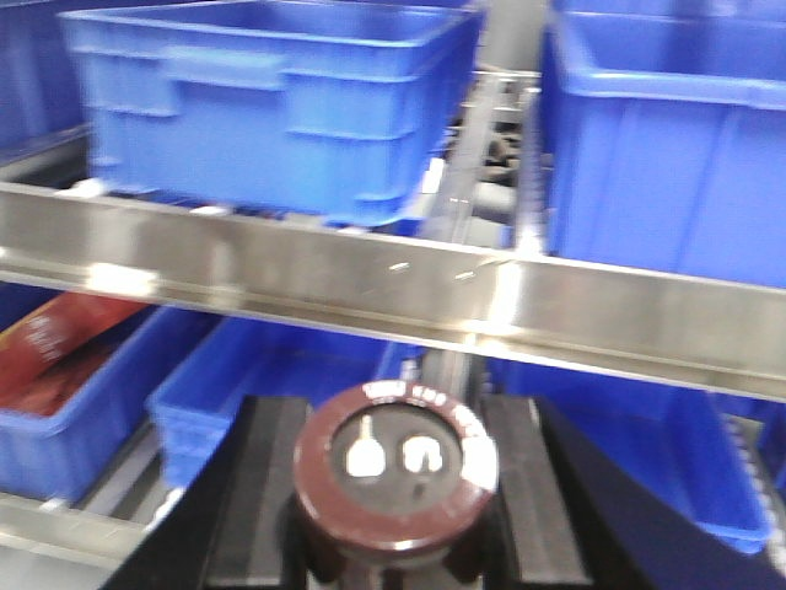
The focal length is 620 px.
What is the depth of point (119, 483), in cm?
95.7
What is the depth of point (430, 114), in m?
0.646
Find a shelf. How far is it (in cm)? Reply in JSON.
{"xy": [369, 280], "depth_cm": 53.8}
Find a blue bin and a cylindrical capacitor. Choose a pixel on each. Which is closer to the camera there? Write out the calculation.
Blue bin: at (289, 358), depth: about 122.2 cm
Cylindrical capacitor: at (397, 460), depth: about 9.5 cm
Compare the depths: 9.5 < 122.2
Closer to the camera: cylindrical capacitor
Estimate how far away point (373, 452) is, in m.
0.096
